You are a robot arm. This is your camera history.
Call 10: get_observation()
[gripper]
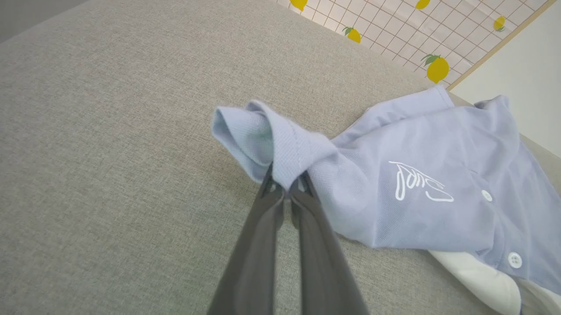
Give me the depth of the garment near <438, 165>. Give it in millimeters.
206
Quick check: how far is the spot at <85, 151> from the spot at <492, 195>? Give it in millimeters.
363
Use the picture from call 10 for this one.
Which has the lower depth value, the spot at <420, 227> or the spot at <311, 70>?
spot at <420, 227>
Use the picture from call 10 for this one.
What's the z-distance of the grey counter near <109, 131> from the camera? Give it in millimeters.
161
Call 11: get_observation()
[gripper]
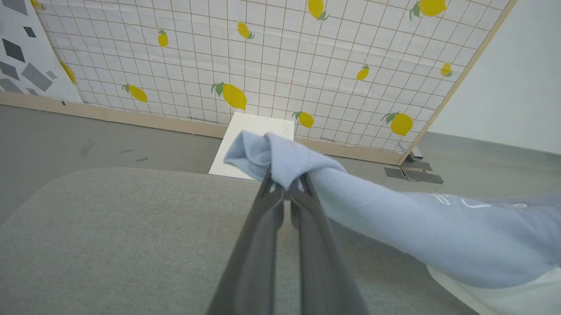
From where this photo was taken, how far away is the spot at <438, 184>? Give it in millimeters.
836
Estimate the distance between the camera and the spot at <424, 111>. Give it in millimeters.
710
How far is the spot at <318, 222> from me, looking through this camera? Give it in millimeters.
71
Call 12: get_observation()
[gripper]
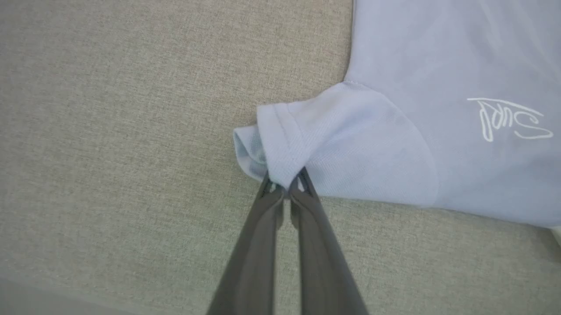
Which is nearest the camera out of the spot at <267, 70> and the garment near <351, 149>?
garment near <351, 149>
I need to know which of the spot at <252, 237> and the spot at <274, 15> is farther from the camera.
spot at <274, 15>
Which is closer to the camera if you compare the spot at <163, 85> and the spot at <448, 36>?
spot at <163, 85>
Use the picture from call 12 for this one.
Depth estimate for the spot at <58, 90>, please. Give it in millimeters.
143
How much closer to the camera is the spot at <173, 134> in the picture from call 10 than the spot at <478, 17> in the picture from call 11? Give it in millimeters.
347
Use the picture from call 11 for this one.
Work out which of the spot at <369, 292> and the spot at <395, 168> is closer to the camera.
spot at <369, 292>
